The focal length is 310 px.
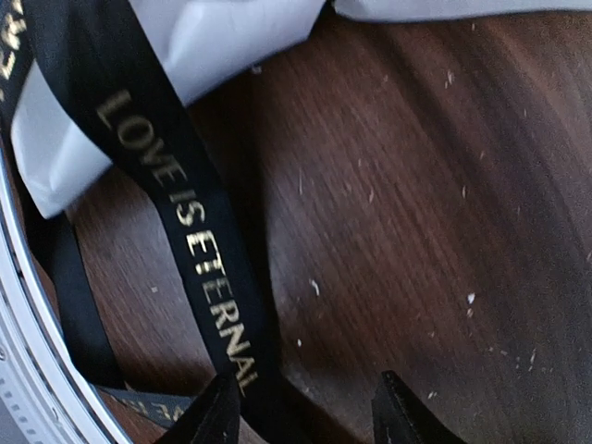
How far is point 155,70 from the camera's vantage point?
0.061 m

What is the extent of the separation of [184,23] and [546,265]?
152 millimetres

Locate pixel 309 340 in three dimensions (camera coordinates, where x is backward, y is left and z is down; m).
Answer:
(-0.113, -0.003, 0.046)

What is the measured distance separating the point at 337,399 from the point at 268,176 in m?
0.092

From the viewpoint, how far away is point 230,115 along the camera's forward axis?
4.42 inches

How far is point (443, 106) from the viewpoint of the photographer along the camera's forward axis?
10.4cm

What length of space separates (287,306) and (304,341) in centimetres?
1.6

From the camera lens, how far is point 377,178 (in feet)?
0.354

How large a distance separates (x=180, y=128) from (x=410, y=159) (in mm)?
77

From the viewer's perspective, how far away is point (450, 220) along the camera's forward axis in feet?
0.347

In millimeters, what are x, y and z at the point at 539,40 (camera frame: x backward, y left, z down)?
(-97, -108, -81)

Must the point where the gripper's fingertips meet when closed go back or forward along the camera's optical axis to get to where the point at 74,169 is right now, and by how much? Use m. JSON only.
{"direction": "back", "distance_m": 0.024}

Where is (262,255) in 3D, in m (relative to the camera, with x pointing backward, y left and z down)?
(-0.113, 0.014, 0.013)

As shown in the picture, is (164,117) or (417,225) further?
(417,225)

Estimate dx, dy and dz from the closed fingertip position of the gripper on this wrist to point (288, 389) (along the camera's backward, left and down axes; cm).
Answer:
(-2.3, 0.7, 1.4)

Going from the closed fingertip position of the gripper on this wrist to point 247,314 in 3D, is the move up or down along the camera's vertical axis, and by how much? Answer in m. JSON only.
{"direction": "up", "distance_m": 0.021}

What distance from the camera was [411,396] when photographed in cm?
7.2

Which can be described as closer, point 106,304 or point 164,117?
point 164,117

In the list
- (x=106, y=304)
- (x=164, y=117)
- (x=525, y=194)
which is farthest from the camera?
(x=106, y=304)

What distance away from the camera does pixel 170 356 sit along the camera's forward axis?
0.120m

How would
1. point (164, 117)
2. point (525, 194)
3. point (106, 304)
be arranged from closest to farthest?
point (164, 117), point (525, 194), point (106, 304)

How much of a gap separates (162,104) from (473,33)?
0.396ft

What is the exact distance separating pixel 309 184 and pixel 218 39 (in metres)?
0.058

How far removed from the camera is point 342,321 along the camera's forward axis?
0.366ft

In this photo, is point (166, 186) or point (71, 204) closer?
point (166, 186)

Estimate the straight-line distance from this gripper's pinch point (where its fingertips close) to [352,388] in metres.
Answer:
0.031

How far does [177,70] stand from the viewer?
72 mm
